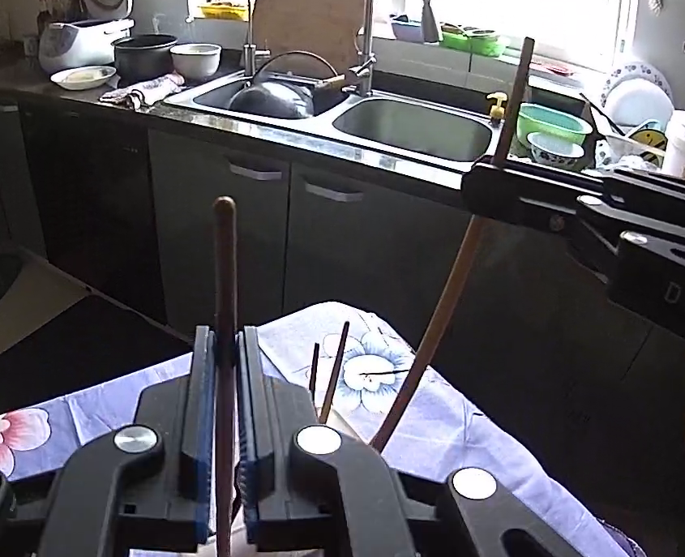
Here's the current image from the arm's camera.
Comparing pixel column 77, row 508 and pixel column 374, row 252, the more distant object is pixel column 374, row 252.
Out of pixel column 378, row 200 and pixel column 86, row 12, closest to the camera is pixel column 378, row 200.
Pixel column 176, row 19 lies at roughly 1.326 m from the camera.
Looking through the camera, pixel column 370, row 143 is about 0.984 m away.
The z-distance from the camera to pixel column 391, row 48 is 1.318 m.
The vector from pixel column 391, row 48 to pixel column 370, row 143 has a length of 0.512 m.
